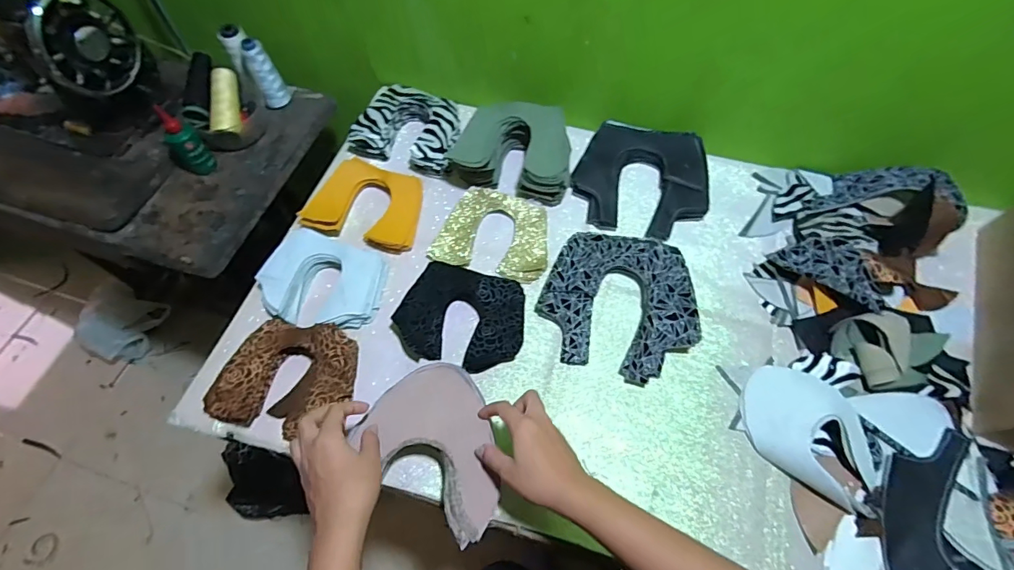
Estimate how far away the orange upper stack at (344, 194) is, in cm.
68.2
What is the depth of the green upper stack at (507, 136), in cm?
70.7
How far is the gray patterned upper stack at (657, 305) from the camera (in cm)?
60.5
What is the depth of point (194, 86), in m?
0.725
